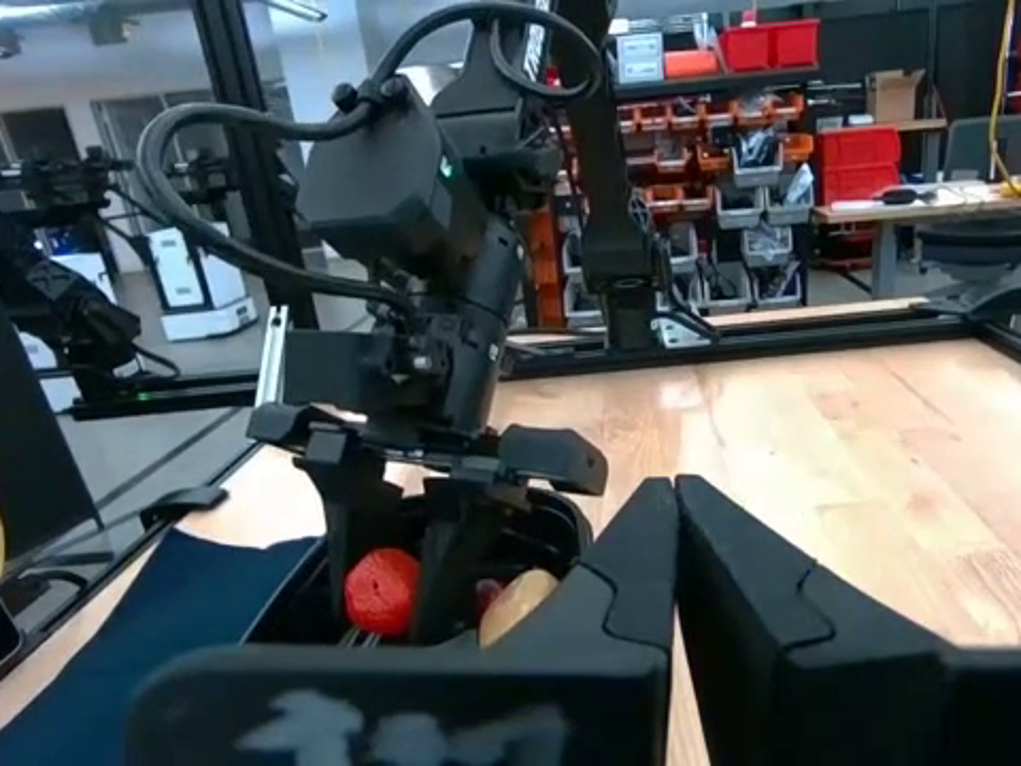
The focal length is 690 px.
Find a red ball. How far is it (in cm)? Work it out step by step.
Position in the image: (379, 584)
Edges: (373, 632), (386, 550)
Apparent size = sqrt((386 - 373)^2 + (632 - 550)^2) = 83 px
Real size: about 3.6 cm
Distance from the camera = focal length * real size / apparent size = 690 * 3.6 / 83 = 29.9 cm
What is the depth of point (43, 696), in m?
0.337
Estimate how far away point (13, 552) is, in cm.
187.1
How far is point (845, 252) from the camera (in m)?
3.417
